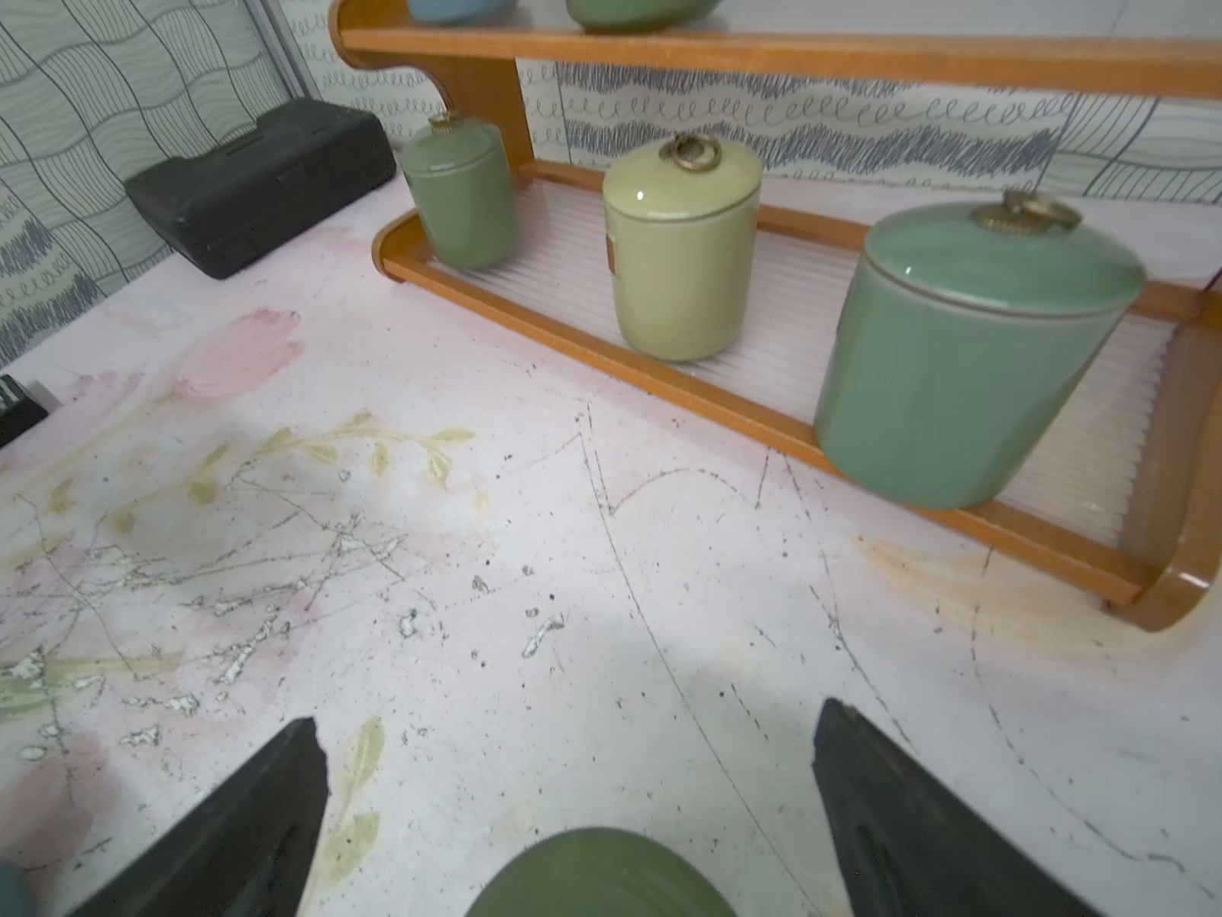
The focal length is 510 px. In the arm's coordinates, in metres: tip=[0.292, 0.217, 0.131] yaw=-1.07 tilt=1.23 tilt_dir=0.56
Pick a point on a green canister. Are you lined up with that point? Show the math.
Green canister: at (602, 874)
Where the gripper would land, going straight down: (620, 849)
Error right in the picture ≈ 0.002 m
Error up in the picture ≈ -0.015 m
Picture right, in the arm's axes = (cos(yaw), sin(yaw)) = (cos(-1.07), sin(-1.07)) = (0.480, -0.877)
Picture up, in the arm's axes = (-sin(yaw), cos(yaw)) = (0.877, 0.480)
Move = error right * picture right + error up * picture up = 0.002 * (0.480, -0.877) + (-0.015) * (0.877, 0.480) = (-0.012, -0.009) m
Target = tip + move = (0.292, 0.217) + (-0.012, -0.009) = (0.280, 0.208) m
Distance to move = sqrt((-0.012)^2 + (-0.009)^2) = 0.015 m
Lined up (within 0.02 m)? 0.015 < 0.02, so yes
